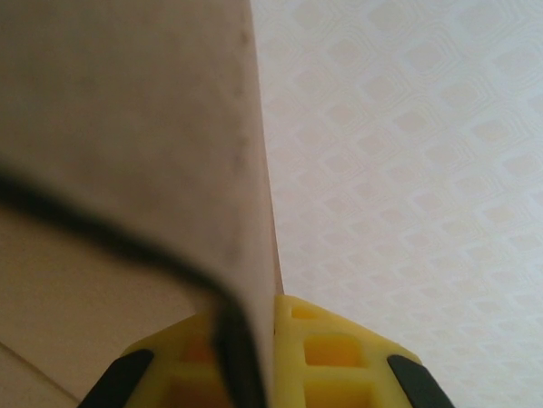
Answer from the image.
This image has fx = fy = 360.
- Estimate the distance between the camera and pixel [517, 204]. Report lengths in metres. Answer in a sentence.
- That's 0.369 metres.
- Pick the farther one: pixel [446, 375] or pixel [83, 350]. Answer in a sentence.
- Pixel [446, 375] sits farther back.
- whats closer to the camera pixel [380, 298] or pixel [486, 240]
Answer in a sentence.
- Pixel [486, 240] is in front.
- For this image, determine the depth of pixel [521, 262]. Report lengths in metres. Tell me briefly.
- Estimated at 0.412 metres.
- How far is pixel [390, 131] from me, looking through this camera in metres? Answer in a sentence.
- It's about 0.369 metres away.
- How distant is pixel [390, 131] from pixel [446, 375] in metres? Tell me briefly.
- Best guess: 0.488 metres.
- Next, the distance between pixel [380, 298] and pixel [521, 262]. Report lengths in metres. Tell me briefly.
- Best guess: 0.200 metres.
